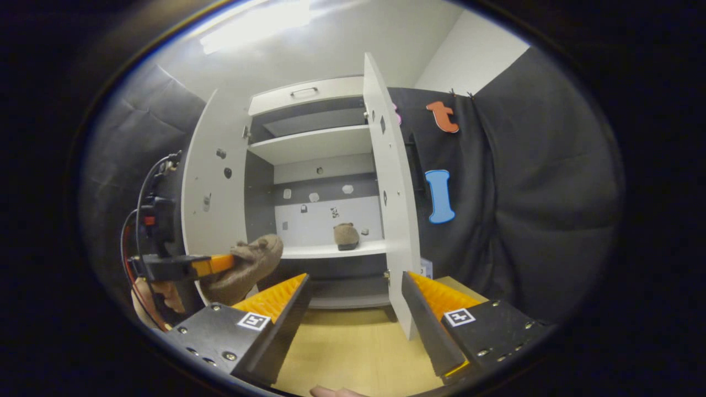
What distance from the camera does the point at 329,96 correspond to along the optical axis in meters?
0.583

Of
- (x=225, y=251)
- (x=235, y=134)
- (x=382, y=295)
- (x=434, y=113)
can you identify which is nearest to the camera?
(x=225, y=251)

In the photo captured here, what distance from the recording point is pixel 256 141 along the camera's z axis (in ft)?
2.065

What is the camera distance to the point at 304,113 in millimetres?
665

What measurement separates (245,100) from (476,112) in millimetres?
1393

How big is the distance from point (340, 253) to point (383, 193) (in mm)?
247

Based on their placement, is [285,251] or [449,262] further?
[449,262]

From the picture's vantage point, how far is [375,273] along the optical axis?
78.3 cm

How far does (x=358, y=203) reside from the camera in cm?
81.2

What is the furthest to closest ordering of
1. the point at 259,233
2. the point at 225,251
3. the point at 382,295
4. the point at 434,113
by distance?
the point at 434,113
the point at 259,233
the point at 382,295
the point at 225,251

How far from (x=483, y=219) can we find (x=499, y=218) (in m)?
0.131

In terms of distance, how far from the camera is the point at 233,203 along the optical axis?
47.7 centimetres

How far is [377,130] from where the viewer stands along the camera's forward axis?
1.383 feet

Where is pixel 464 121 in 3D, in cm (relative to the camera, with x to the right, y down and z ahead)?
(73.7, -61.6, 88.5)

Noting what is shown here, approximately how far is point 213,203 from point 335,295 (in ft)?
1.843

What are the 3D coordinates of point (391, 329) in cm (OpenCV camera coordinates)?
(12.1, 46.5, 42.2)

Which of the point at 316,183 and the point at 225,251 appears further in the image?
the point at 316,183

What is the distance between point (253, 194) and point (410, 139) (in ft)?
2.805

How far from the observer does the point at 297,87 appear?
59.4 cm

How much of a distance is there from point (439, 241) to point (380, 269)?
0.383m

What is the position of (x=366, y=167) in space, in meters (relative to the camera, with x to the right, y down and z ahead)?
(0.061, -0.192, 0.829)

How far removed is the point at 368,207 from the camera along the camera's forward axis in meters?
0.808

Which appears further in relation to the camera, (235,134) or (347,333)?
(235,134)
